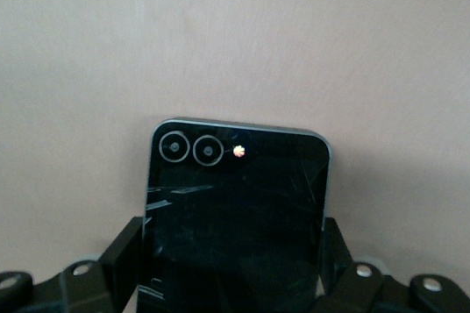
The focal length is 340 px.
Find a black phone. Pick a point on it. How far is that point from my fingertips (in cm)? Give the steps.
Where the fingertips would meet: pixel (235, 231), depth ≈ 16.4 cm
Black phone: pixel (233, 220), depth ≈ 14.0 cm
Forward = object depth - fingertip depth = 14.0 - 16.4 = -2.4 cm
Right of the fingertips ≈ 0.1 cm
Down from the fingertips ≈ -1.3 cm
Total distance = sqrt(forward^2 + right^2 + down^2) = sqrt((-2.4)^2 + 0.1^2 + (-1.3)^2) = 2.7 cm
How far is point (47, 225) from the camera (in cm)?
15.8
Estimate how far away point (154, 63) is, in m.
0.156
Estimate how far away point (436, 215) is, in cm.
15.5
